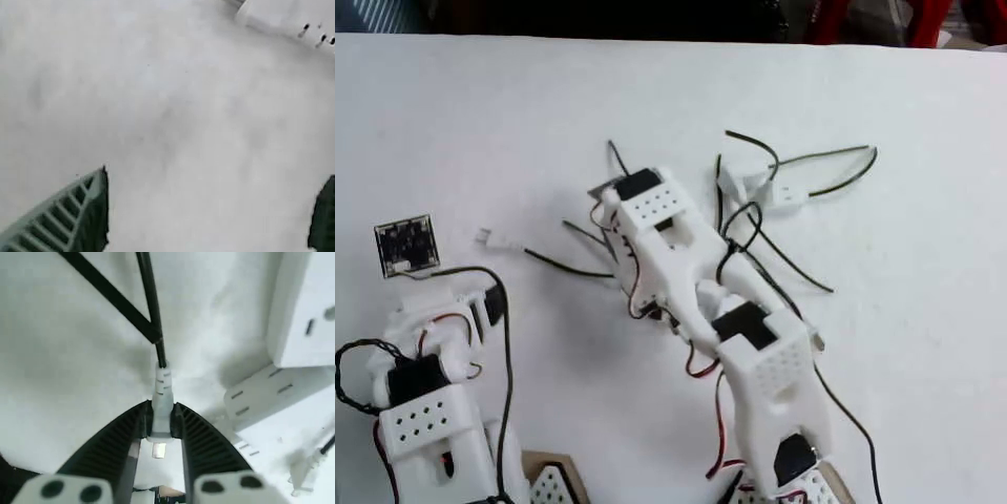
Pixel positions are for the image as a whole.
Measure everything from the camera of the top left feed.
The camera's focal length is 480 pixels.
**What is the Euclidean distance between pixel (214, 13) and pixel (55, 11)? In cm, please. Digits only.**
5.7

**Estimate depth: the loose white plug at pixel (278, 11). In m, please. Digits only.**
0.163

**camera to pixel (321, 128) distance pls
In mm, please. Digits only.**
167

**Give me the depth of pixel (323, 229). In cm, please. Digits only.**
10.9

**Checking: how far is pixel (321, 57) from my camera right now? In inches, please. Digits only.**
6.7

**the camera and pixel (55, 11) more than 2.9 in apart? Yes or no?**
Yes.

